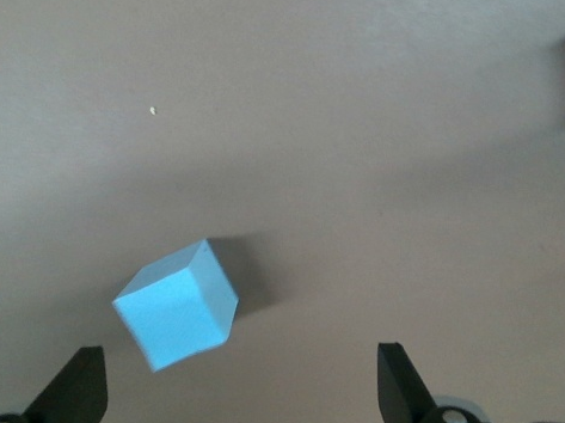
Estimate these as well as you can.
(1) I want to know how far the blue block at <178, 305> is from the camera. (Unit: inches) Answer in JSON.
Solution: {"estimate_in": 12.4}
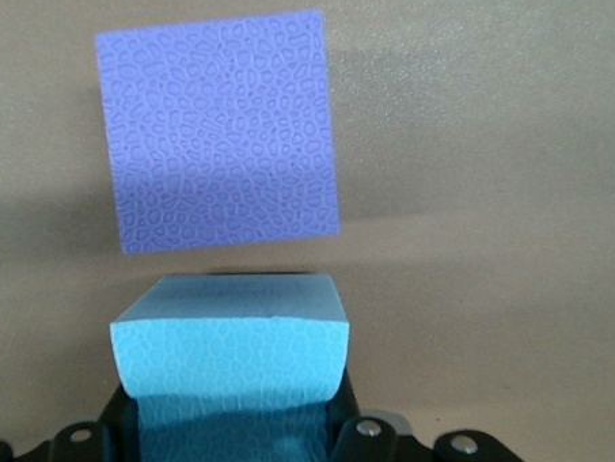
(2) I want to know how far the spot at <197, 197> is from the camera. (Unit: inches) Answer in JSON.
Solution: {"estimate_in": 5.1}
